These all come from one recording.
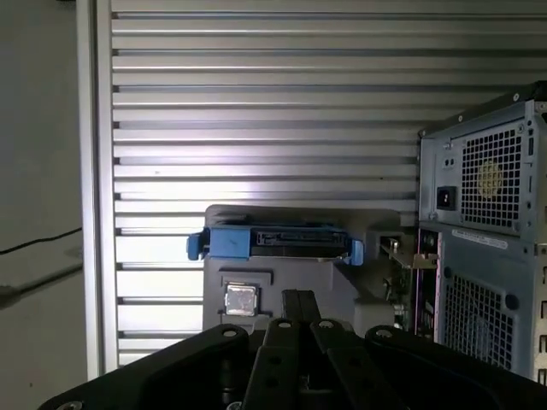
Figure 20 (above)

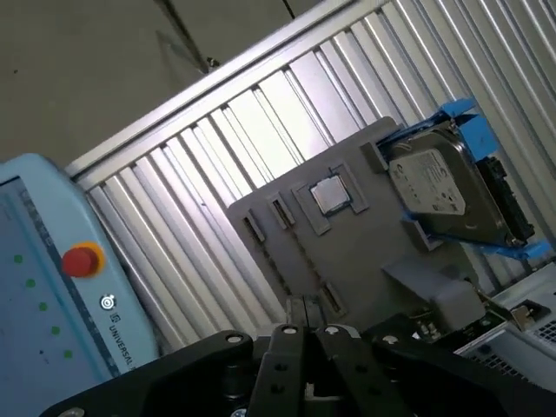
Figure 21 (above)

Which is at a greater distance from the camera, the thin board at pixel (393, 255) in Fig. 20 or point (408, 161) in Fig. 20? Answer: point (408, 161) in Fig. 20
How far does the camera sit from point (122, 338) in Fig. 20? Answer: 38.5 centimetres
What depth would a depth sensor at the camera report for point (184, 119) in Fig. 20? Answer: 37.3 centimetres
